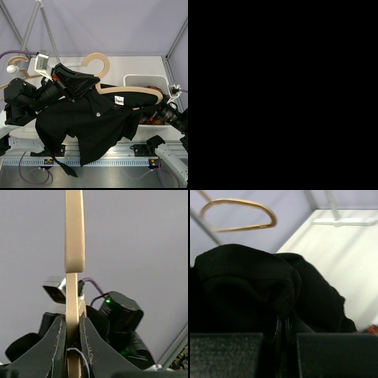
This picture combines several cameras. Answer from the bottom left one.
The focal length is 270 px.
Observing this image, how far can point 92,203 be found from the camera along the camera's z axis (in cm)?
71.6

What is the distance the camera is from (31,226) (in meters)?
0.749

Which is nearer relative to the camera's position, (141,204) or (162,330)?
(141,204)

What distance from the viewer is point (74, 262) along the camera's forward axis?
99 mm

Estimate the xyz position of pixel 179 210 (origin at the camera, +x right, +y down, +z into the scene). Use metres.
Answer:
(0.218, -0.189, 0.702)

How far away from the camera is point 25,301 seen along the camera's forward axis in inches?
32.27

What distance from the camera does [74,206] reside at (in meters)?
0.100

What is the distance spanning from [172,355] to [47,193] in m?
0.597

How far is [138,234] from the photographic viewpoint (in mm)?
728

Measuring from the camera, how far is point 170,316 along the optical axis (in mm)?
789

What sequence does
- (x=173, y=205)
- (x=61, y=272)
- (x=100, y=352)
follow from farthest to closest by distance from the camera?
(x=61, y=272) → (x=173, y=205) → (x=100, y=352)

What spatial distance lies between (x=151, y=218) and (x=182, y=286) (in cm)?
20.8

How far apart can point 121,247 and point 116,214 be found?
0.089 meters

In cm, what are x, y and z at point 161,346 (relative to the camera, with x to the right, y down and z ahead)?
(20.4, 19.1, 82.1)

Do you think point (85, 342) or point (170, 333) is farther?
point (170, 333)

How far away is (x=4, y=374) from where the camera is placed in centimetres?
4.0

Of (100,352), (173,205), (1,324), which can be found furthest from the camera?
(1,324)

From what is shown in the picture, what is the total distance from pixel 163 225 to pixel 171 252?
75 mm

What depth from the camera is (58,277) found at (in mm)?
419

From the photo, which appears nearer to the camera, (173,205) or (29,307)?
(173,205)

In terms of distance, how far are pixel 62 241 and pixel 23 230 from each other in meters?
0.115

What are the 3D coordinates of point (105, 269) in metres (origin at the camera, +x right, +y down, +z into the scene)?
(0.031, -0.042, 0.765)
